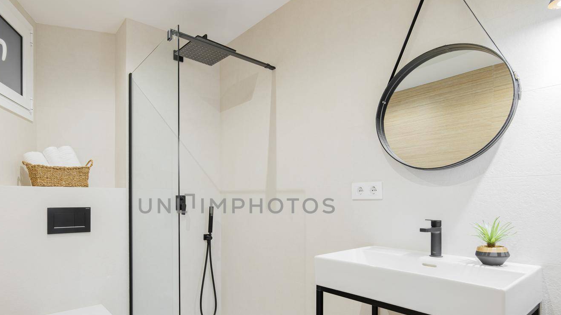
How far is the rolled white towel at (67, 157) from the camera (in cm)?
219.7
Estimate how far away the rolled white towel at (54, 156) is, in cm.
213.9
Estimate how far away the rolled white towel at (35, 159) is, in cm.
206.6
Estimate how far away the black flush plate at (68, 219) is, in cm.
211.7
